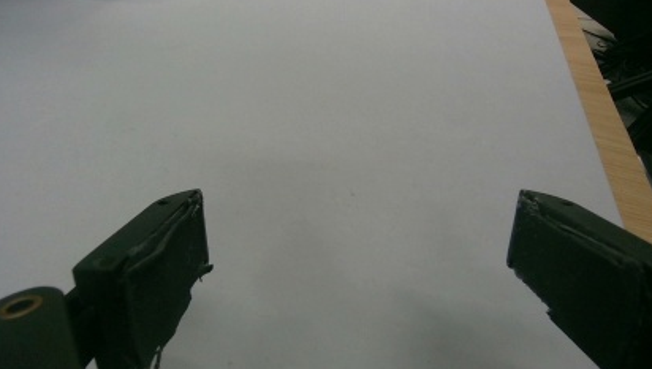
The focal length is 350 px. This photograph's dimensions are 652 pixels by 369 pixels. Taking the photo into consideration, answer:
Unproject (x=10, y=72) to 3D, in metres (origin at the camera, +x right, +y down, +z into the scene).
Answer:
(-0.179, -0.064, 0.195)

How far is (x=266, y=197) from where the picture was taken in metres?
0.15

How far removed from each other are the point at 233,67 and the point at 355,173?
107 millimetres

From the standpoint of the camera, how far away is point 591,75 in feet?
0.84

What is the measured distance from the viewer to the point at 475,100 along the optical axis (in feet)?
0.67

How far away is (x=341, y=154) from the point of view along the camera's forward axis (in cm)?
17.2

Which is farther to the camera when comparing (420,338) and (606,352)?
(420,338)

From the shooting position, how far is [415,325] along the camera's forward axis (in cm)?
12.4

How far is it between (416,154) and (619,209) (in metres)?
0.11

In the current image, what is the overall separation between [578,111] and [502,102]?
0.04 metres

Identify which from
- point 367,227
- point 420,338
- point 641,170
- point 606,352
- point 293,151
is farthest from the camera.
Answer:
point 641,170

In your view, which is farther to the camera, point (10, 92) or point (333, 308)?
point (10, 92)

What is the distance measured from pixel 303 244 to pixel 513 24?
0.815 feet

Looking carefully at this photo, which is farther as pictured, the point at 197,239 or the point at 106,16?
the point at 106,16

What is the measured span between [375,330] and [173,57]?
0.641 ft

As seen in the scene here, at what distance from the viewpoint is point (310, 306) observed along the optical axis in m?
0.13

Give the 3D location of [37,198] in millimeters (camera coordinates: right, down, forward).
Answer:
(-123, 6, 145)

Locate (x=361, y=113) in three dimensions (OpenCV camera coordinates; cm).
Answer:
(2.0, -4.0, 19.2)

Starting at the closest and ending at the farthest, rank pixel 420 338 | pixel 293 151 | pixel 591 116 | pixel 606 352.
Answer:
1. pixel 606 352
2. pixel 420 338
3. pixel 293 151
4. pixel 591 116

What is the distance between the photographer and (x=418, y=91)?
20.7 cm

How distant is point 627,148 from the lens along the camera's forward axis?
206mm

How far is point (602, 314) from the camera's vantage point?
0.07m

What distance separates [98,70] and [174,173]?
9.8 cm
